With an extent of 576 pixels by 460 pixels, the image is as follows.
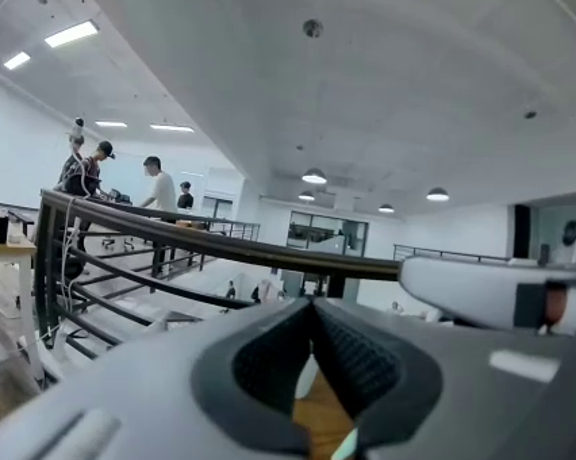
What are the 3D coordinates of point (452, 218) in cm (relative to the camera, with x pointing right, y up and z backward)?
(460.6, 18.3, -473.8)

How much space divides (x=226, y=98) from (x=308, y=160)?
3.672 meters

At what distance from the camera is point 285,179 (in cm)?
706.1

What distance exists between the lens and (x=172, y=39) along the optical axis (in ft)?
3.629

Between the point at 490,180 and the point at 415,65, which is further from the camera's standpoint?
the point at 490,180

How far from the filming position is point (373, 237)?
7.092 metres

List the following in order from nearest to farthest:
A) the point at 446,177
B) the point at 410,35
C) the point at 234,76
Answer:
1. the point at 410,35
2. the point at 234,76
3. the point at 446,177

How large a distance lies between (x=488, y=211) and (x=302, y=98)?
195.16 inches

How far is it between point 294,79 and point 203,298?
3.339 metres

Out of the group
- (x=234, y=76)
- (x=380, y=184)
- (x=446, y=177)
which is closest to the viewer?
(x=234, y=76)

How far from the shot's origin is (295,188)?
705.5 cm

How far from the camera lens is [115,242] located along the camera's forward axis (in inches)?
67.58

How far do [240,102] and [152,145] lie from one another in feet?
12.925

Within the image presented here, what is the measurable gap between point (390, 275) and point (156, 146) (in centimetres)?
652.7

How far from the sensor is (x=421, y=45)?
5.045 feet

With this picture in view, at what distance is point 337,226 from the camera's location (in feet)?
23.530

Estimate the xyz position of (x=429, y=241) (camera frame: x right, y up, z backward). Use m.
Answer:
(4.318, -0.474, -5.496)

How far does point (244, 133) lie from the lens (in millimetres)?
3422

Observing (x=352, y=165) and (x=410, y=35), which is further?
(x=352, y=165)

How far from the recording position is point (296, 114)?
3704 mm

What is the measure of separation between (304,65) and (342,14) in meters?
1.015

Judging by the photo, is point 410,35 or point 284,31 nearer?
point 410,35

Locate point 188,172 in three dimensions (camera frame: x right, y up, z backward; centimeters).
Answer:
(-271.6, 148.9, -511.5)
